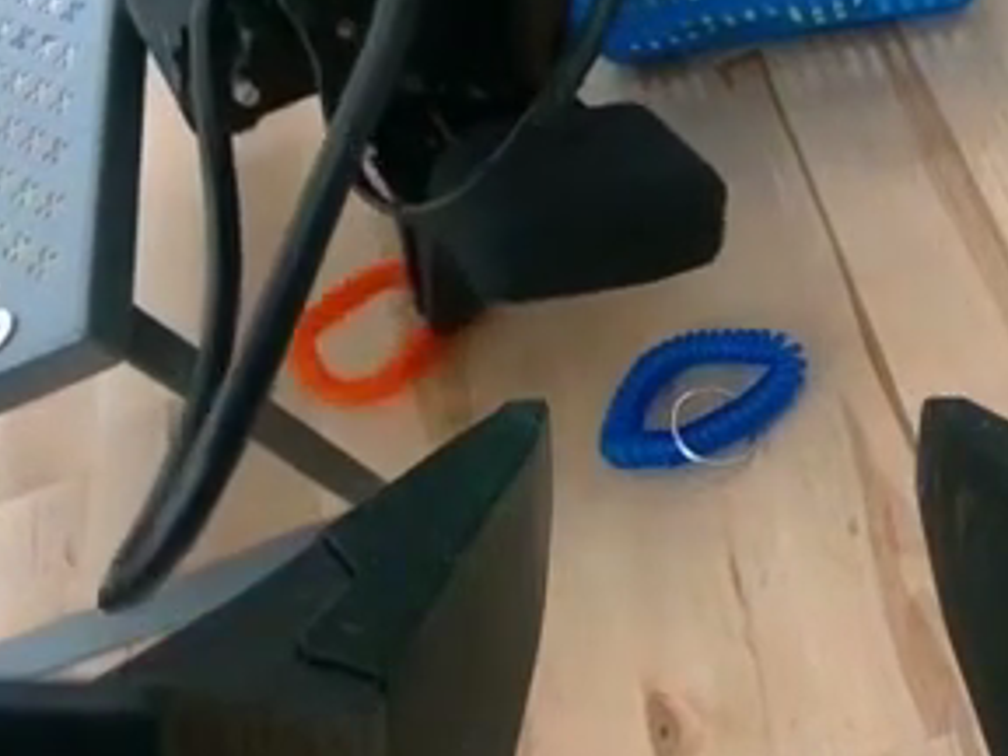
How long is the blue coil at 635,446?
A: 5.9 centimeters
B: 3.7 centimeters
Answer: A
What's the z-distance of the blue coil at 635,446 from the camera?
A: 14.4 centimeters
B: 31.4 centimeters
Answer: B
